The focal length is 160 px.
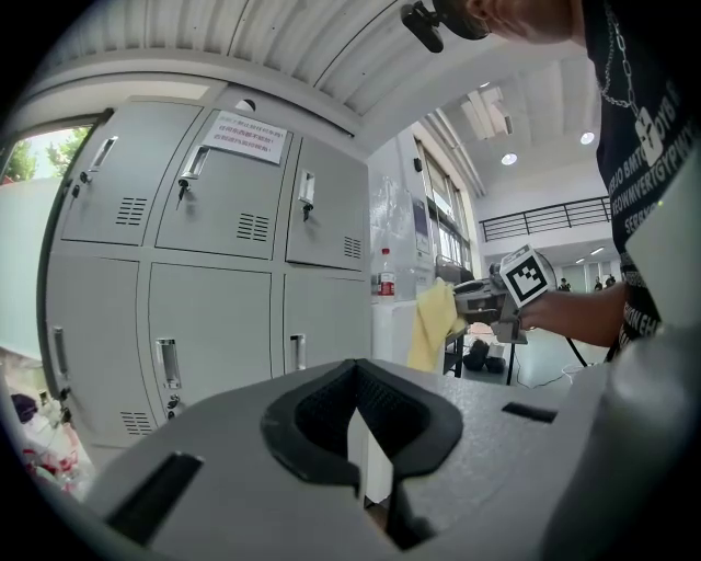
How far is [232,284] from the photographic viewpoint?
0.310 meters

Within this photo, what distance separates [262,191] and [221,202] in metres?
0.103

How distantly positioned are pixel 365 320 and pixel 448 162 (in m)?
5.363

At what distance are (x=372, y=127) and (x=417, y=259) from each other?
1.318 m

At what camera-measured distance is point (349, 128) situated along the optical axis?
115.4cm

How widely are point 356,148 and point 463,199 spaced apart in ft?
17.426

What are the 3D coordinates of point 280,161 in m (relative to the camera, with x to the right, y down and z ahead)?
(-0.202, -0.333, 0.390)

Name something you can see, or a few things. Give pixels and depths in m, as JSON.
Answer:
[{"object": "lockers", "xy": [207, 296], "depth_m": 0.275}, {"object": "cloth", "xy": [432, 323], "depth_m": 0.274}]

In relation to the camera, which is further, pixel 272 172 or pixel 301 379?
pixel 272 172

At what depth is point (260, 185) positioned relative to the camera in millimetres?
355

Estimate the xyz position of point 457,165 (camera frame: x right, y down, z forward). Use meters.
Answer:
(3.159, -3.415, 3.930)

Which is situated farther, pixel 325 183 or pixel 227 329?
pixel 325 183

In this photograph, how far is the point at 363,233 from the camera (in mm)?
562

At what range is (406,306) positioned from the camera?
591mm

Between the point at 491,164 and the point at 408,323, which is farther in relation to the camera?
the point at 491,164

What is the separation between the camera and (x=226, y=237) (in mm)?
307

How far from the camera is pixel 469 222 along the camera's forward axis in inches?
179.80

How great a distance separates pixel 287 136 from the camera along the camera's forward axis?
15.81 inches
